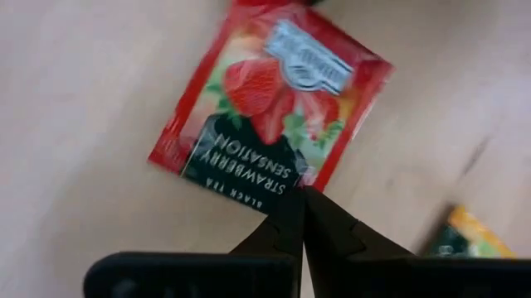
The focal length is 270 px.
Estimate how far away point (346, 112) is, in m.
0.099
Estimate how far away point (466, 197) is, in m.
0.118
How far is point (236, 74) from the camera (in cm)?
8.7
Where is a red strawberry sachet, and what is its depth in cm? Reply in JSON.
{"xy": [286, 82], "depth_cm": 9.2}
